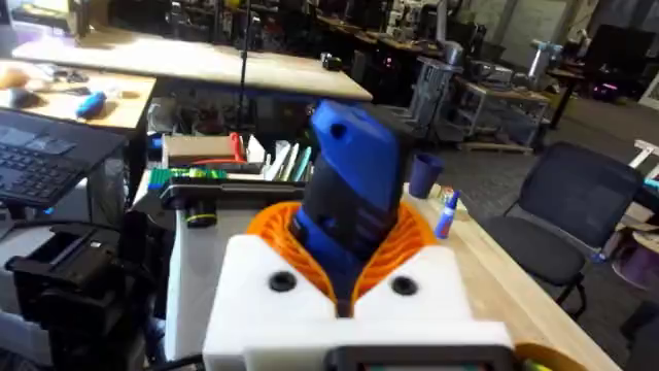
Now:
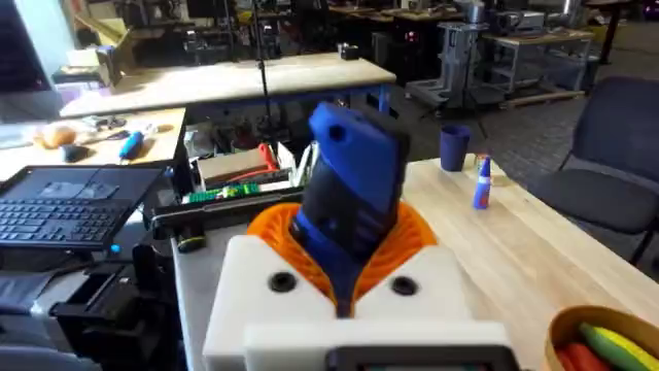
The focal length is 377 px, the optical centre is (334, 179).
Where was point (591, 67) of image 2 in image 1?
[543, 129]
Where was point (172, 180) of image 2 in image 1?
[123, 151]
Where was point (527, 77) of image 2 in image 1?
[487, 125]
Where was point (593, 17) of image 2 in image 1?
[552, 84]
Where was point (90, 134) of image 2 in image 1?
[44, 83]
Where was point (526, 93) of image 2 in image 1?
[483, 139]
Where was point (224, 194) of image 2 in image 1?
[191, 175]
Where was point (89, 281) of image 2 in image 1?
[54, 239]
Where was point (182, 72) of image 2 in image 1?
[157, 42]
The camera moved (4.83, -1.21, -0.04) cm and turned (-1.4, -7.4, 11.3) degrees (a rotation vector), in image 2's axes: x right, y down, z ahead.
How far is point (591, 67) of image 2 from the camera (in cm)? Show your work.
In image 1: (543, 129)
Lens distortion: small
Without the rotation = (543, 129) rotated by (1.4, 7.4, -11.3) degrees = (596, 66)
Disparity in x = 596 - 591 = 5 px, too small to triangulate
Depth ~ 424.1 cm
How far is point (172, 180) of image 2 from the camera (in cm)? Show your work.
In image 1: (123, 151)
Lens distortion: small
Without the rotation = (123, 151) rotated by (1.4, 7.4, -11.3) degrees = (180, 179)
Disparity in x = 180 - 172 = 8 px, too small to triangulate
Depth ~ 185.2 cm
